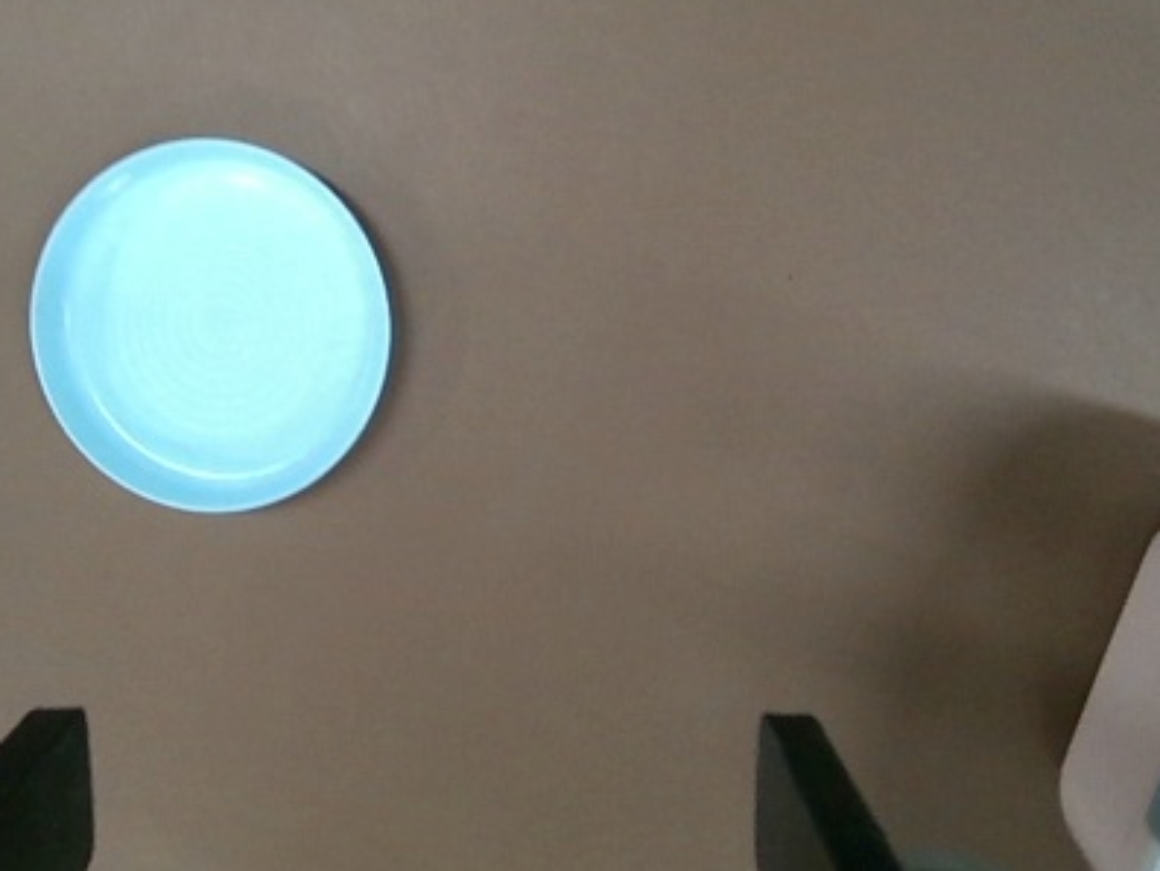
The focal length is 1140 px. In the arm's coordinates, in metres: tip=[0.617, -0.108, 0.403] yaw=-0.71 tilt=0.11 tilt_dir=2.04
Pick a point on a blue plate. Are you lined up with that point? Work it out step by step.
Blue plate: at (214, 369)
Spot straight below the gripper: (557, 435)
Gap right in the image ≈ -0.173 m
Gap up in the image ≈ 0.036 m
Image right, in the arm's axes = (cos(yaw), sin(yaw)) = (cos(-0.71), sin(-0.71)) = (0.758, -0.652)
Image up, in the arm's axes = (-sin(yaw), cos(yaw)) = (0.652, 0.758)
Move = gap right × image right + gap up × image up = -0.173 × (0.758, -0.652) + 0.036 × (0.652, 0.758) = (-0.108, 0.140) m
Target = tip + move = (0.617, -0.108) + (-0.108, 0.140) = (0.509, 0.032) m
Distance to move = √((-0.108)² + 0.140²) = 0.177 m
Lined up (within 0.02 m)? 0.177 ≥ 0.02, so no
